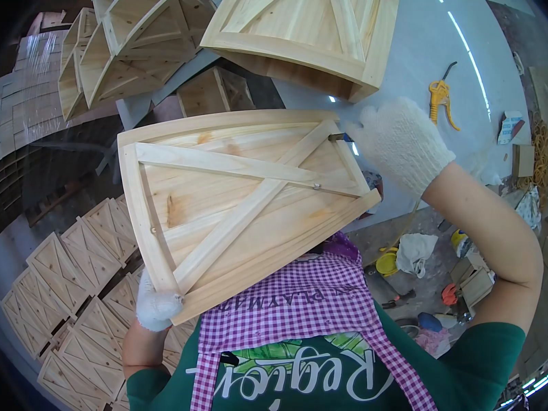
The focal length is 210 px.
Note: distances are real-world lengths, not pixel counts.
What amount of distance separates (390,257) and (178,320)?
0.59 m

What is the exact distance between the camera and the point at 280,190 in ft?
0.91

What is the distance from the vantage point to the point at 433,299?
1.920 feet

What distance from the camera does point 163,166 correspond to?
228mm

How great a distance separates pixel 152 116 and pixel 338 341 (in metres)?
1.72

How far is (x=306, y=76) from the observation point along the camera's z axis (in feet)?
1.28

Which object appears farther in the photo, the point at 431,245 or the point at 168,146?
the point at 431,245

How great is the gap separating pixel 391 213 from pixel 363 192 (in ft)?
0.73

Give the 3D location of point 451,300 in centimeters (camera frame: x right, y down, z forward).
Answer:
(67.9, 36.6, 52.9)

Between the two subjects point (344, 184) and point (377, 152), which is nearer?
point (377, 152)

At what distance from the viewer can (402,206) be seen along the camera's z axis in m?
0.48

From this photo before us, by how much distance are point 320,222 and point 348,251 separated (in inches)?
8.67

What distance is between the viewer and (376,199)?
1.138 ft

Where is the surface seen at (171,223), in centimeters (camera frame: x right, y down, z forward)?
(-11.6, 1.9, 21.6)

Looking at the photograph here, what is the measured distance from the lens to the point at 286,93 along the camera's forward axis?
431 millimetres

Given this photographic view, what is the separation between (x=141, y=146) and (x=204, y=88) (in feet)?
2.85

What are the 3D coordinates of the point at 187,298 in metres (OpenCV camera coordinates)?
(-0.092, 0.096, 0.192)

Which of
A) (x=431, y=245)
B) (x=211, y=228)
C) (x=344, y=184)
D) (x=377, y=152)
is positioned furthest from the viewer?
(x=431, y=245)

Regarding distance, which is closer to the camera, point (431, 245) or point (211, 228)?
point (211, 228)

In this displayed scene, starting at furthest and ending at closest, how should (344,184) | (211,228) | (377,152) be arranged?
(344,184), (211,228), (377,152)

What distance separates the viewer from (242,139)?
283mm

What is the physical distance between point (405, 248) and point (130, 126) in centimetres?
134.6

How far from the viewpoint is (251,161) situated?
0.27 meters
